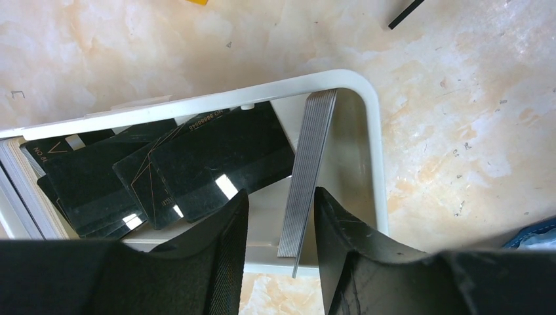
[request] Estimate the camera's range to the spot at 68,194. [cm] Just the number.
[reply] 18.1
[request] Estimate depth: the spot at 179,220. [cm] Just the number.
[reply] 20.1
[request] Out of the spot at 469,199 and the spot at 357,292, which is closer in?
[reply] spot at 357,292
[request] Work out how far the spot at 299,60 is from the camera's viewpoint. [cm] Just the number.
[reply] 17.1
